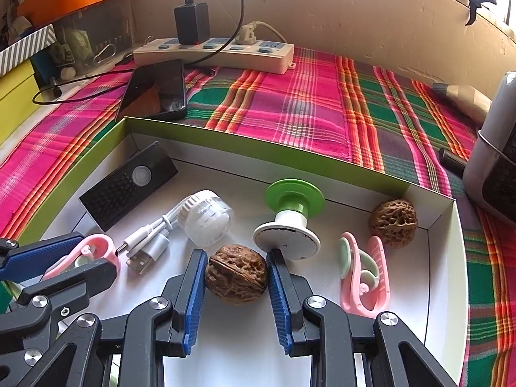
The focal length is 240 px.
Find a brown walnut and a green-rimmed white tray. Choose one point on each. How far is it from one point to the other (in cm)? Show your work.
Brown walnut: at (236, 273), depth: about 10.4 cm
Green-rimmed white tray: at (264, 157), depth: about 14.8 cm
Offset in the image plane: about 6.0 cm
Depth offset = 14.8 - 10.4 = 4.4 cm
Total distance = sqrt(offset in the image plane^2 + depth offset^2) = sqrt(6.0^2 + 4.4^2) = 7.4 cm
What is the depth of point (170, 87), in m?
0.25
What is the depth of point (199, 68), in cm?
30.9
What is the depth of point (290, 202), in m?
0.12
